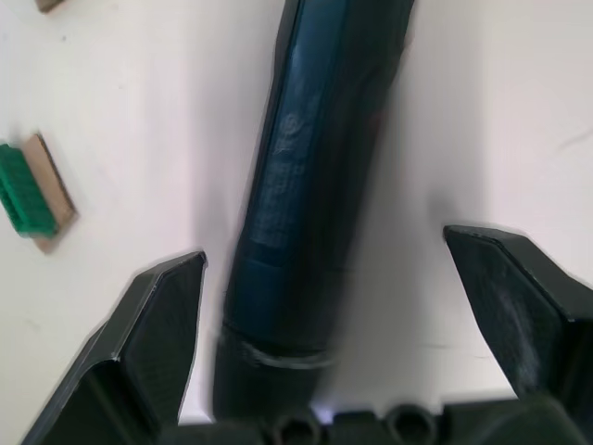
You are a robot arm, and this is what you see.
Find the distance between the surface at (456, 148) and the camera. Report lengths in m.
0.11 m
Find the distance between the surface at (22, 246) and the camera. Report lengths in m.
0.16 m
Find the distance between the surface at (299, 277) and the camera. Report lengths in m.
0.09 m
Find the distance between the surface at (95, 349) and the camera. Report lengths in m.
0.06 m
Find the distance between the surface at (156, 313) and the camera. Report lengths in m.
0.07 m
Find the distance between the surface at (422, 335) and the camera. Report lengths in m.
0.11 m
